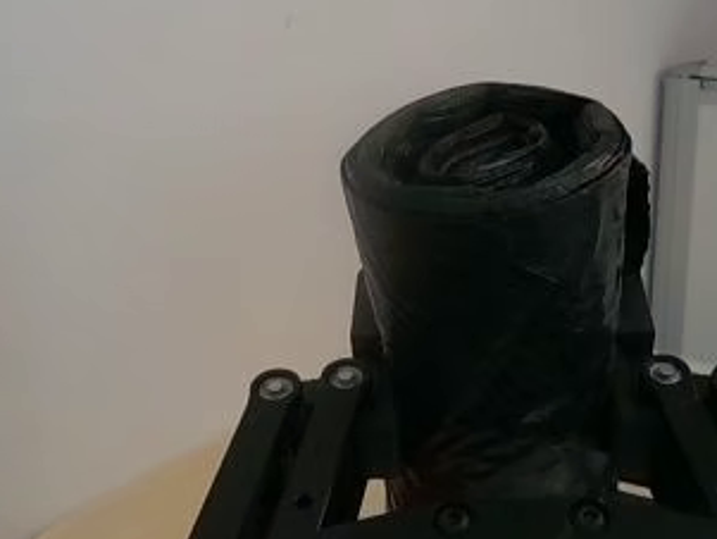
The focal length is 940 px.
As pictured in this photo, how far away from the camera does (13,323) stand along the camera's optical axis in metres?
0.388

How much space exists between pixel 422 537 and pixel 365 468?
0.136 ft

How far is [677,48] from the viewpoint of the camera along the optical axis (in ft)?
3.082

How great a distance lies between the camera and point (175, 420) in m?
0.466

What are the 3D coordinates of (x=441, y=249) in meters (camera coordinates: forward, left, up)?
(0.141, -0.013, 0.003)

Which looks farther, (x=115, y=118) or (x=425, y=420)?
(x=115, y=118)

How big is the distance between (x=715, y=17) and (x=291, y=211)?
0.702 meters

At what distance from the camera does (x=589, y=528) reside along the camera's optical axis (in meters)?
0.116

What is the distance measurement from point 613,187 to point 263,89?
36.1 centimetres

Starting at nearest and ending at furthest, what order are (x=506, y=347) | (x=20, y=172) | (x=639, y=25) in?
1. (x=506, y=347)
2. (x=20, y=172)
3. (x=639, y=25)

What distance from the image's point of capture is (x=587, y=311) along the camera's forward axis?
0.147 metres

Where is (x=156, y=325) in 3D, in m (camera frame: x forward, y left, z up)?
(0.447, 0.092, -0.025)

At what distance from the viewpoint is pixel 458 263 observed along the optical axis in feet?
0.464

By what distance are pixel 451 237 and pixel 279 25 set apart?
0.366 m

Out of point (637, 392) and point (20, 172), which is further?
point (20, 172)

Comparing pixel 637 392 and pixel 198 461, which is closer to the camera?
pixel 637 392

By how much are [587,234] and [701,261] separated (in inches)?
28.05

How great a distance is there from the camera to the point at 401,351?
15.5 cm

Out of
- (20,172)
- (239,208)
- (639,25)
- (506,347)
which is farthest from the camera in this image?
(639,25)

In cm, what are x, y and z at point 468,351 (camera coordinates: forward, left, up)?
(14.9, -1.8, -1.3)

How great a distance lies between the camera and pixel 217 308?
47.9 centimetres

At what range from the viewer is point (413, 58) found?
0.574 m

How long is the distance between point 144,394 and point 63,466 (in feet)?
0.158
